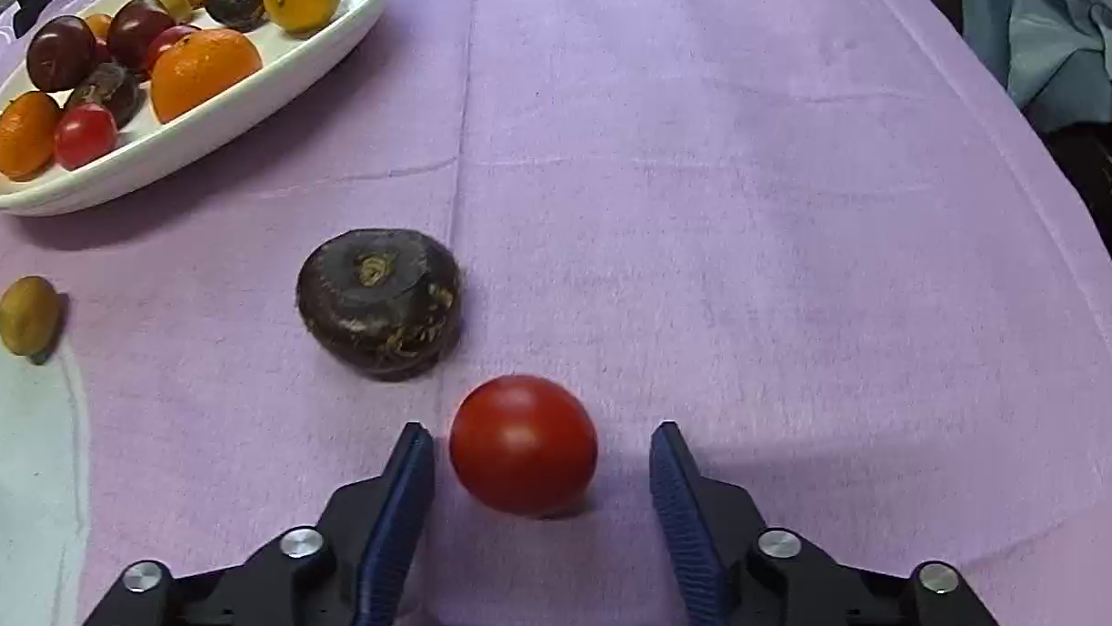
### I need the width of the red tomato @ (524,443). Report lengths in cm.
3.0 centimetres.

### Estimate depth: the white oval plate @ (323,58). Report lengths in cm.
17.8 centimetres.

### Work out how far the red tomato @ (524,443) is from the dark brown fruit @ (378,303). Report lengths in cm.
5.0 centimetres.

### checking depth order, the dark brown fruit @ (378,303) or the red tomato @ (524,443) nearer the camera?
The red tomato.

